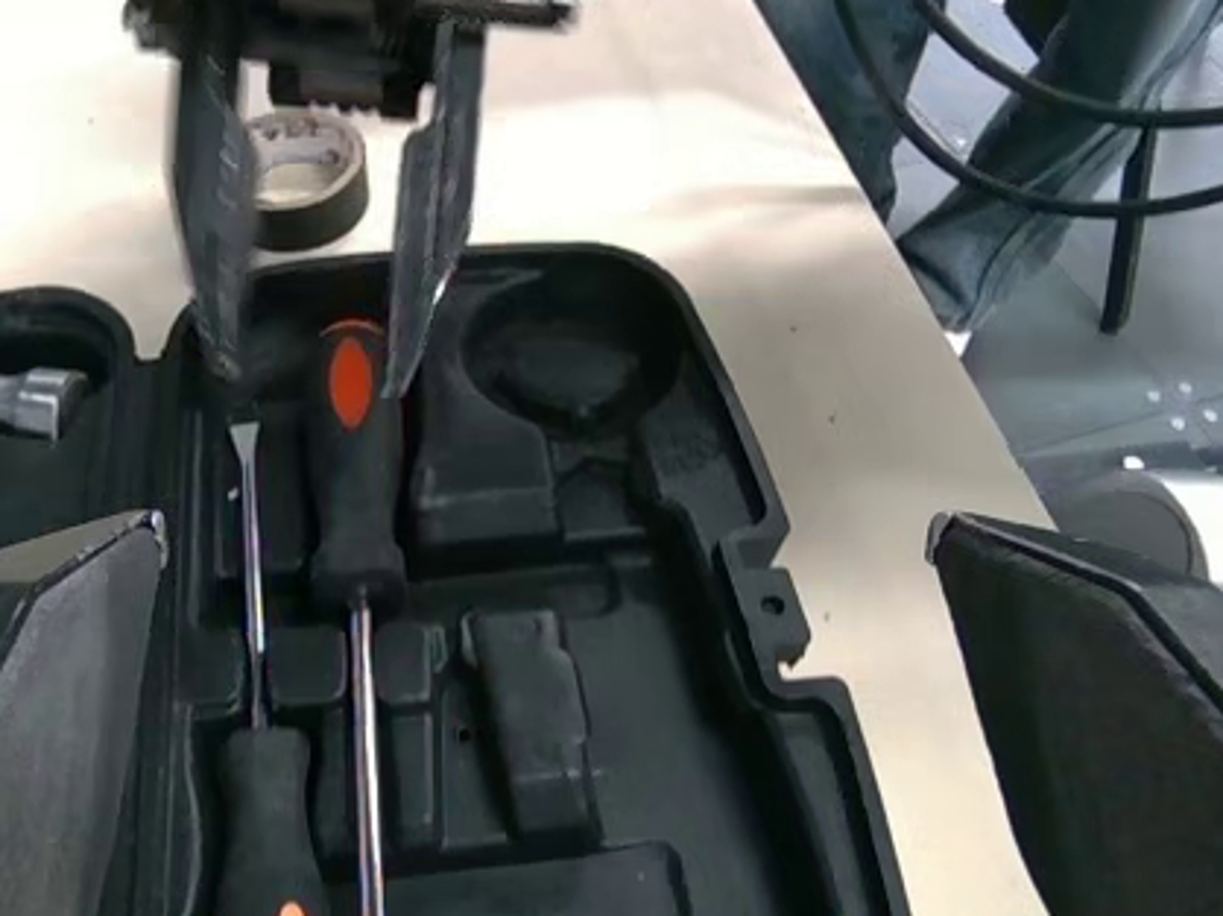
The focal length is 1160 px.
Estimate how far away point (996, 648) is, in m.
0.09
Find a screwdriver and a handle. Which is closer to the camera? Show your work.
Screwdriver: at (358, 572), depth ≈ 25.1 cm
Handle: at (352, 419), depth ≈ 27.9 cm
Compare the depths: 25.1 < 27.9
Answer: screwdriver
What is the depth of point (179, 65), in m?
0.24
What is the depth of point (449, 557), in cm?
26.6
